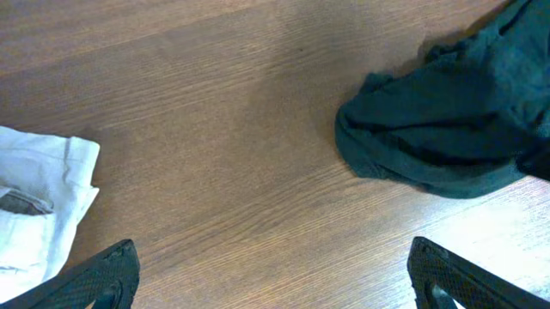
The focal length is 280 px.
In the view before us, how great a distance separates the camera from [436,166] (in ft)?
1.063

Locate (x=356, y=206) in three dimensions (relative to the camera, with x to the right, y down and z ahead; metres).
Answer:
(0.093, 0.060, 0.325)

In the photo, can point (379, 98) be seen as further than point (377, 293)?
Yes

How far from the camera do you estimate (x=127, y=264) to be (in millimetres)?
89

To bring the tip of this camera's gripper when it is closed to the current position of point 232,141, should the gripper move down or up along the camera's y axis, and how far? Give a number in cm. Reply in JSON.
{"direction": "up", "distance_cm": 5.0}

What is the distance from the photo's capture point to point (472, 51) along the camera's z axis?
35.3 centimetres

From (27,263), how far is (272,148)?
241 mm

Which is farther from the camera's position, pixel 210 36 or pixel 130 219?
pixel 210 36

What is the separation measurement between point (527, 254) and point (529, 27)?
11.77 inches

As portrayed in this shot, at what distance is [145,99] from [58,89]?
10.1 centimetres

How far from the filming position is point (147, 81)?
33.5 cm

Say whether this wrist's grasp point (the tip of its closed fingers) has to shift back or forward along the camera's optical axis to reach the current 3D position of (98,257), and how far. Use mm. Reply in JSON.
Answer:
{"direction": "back", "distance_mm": 17}

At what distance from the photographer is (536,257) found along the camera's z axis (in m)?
0.331

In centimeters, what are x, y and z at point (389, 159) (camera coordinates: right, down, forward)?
(13.3, 0.5, 32.7)

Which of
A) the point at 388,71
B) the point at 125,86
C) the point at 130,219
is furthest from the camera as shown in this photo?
the point at 388,71

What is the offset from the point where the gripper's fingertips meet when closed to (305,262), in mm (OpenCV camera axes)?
(33, 85, 213)

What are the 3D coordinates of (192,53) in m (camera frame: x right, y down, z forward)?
(-0.105, -0.127, 0.347)

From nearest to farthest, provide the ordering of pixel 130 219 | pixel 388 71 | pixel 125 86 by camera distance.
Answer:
1. pixel 130 219
2. pixel 125 86
3. pixel 388 71

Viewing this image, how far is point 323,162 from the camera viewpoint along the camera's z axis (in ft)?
1.090

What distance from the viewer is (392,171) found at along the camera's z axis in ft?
1.090

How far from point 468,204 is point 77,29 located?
52.6cm

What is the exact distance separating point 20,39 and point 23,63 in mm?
31

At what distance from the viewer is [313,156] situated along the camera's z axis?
33.3 centimetres

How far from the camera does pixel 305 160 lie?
1.087 feet

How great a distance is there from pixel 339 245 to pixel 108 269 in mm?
274

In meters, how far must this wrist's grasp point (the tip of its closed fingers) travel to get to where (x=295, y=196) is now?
0.228
